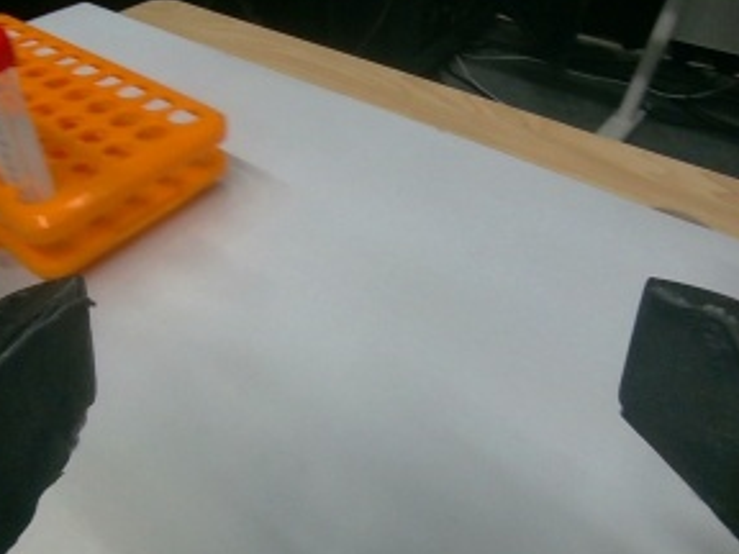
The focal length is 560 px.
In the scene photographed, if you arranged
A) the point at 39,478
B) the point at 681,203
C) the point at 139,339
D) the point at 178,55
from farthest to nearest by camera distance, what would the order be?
the point at 178,55 > the point at 681,203 > the point at 139,339 > the point at 39,478

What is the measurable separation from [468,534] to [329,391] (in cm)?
7.4

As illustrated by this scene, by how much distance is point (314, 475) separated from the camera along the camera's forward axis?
0.682 feet

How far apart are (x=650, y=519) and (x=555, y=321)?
9.0 cm

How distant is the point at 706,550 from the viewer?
0.671 ft

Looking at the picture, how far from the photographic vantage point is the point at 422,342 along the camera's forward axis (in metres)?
0.257

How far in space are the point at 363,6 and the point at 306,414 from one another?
1434 mm

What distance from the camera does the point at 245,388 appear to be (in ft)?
0.757

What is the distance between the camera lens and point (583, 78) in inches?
71.84

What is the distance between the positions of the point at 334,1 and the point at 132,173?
1365mm

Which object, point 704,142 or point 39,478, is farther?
point 704,142

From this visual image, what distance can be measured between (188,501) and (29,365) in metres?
0.151

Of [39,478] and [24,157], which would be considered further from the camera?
[24,157]

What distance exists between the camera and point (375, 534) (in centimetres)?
19.5

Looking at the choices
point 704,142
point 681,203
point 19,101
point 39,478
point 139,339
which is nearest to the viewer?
point 39,478

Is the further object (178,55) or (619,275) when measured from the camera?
(178,55)

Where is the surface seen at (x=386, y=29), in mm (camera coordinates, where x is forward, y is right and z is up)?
(1497, 41, 663)

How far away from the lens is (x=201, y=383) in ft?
0.757

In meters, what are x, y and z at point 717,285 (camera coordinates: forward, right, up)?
(0.297, 0.169, -0.004)

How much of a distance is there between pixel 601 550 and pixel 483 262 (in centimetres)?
13.9

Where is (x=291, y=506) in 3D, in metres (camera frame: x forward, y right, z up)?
(0.199, -0.028, -0.082)

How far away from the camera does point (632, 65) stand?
1.889m

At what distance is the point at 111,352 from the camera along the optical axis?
0.775 feet
